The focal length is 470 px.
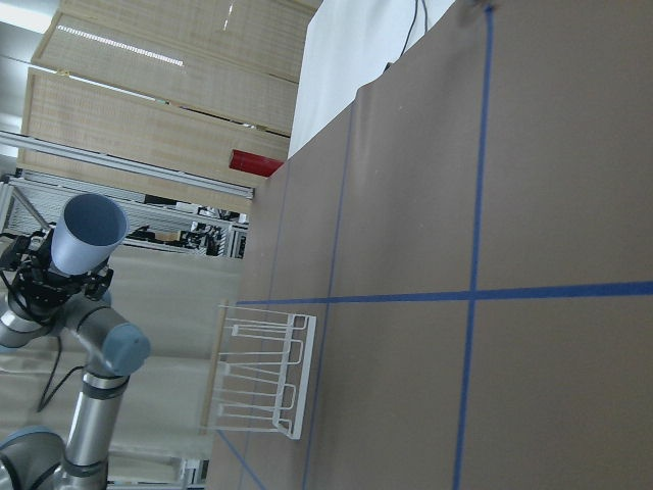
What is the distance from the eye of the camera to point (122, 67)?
192.6 centimetres

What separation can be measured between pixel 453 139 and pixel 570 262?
0.247 meters

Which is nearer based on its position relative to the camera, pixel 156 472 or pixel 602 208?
pixel 602 208

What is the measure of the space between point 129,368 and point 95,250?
0.239 meters

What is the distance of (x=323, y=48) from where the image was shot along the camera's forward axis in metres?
1.382

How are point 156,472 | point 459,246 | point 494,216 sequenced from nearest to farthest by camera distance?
point 494,216, point 459,246, point 156,472

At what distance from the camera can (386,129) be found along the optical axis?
0.781m

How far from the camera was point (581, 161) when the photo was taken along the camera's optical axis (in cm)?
41.5

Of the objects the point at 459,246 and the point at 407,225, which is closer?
the point at 459,246

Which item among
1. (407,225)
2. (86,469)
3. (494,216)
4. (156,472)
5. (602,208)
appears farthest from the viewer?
(156,472)

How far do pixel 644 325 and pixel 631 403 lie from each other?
0.057m

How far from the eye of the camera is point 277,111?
2110 millimetres

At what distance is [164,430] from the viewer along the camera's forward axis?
72.67 inches

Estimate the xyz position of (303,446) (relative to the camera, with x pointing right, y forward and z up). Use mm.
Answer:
(-42, 854, -369)

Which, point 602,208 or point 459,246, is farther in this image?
point 459,246

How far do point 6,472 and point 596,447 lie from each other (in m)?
1.001

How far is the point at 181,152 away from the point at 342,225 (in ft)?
4.308

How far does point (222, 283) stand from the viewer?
2.094 metres

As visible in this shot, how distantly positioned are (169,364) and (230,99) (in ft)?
3.766

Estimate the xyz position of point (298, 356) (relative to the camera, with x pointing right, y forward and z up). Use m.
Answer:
(-0.057, 0.955, -0.230)

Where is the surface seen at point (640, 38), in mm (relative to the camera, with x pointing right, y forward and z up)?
(256, 382, 168)

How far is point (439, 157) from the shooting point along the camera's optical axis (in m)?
0.620

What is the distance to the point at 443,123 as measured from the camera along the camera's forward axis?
2.054ft
